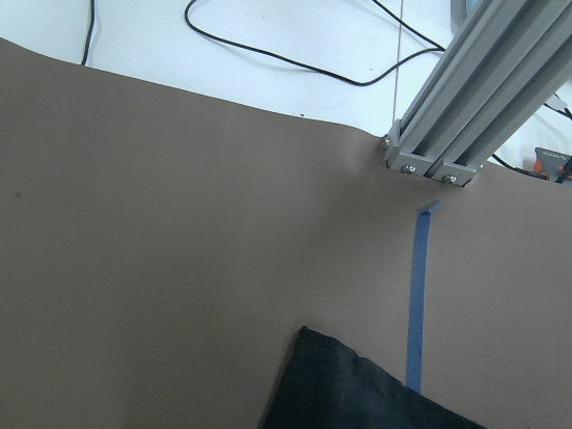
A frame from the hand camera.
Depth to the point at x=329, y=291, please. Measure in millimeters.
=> 326
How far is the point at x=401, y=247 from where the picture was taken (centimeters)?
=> 35.0
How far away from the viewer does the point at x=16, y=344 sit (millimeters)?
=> 277
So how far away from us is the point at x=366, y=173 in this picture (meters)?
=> 0.372
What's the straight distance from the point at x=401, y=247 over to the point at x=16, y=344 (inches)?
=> 10.1
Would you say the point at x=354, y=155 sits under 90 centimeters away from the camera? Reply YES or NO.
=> YES
